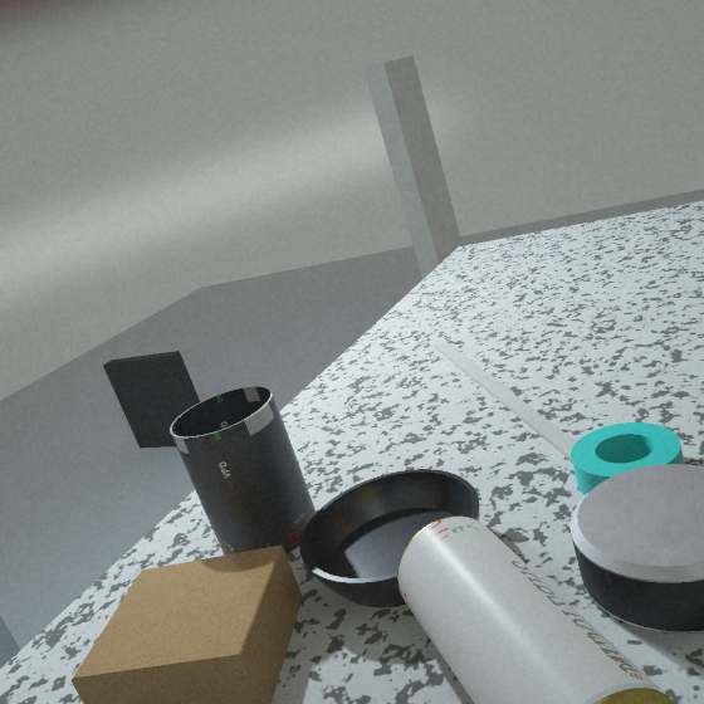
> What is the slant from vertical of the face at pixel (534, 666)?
71°
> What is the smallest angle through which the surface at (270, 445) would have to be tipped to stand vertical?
0°
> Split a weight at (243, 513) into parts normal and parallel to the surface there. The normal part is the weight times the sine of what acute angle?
0°
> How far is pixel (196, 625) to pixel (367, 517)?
132 mm
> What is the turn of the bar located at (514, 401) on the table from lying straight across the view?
78°
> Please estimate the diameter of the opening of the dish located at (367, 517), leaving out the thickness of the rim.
97 mm
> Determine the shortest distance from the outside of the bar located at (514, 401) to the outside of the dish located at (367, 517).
78 mm
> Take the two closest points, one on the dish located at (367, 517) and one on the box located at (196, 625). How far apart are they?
7 mm
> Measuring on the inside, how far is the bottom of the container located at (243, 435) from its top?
89 mm
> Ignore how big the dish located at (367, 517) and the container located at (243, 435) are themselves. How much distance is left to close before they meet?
23 mm
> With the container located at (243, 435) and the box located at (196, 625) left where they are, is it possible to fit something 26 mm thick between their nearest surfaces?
Yes
